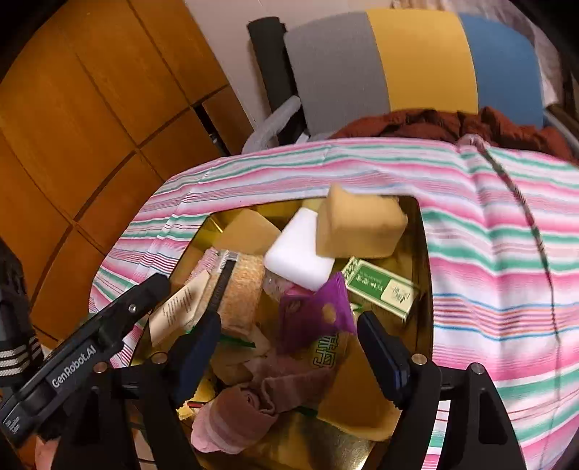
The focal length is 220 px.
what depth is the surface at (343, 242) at about 18.6 centimeters
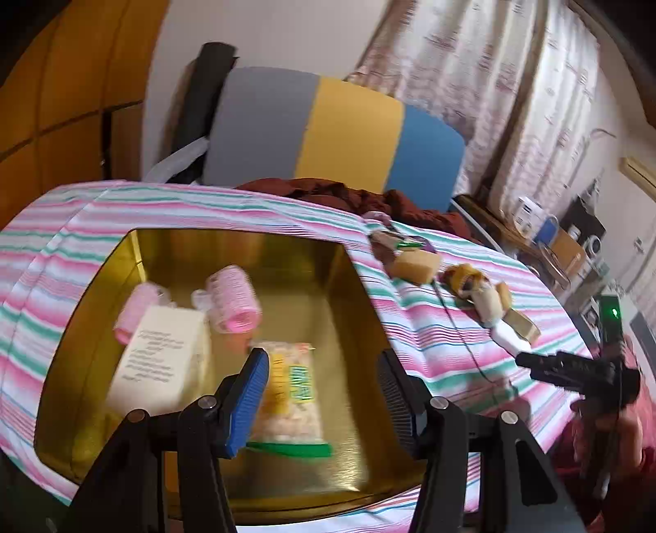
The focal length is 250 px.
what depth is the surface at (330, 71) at about 85.8 centimeters
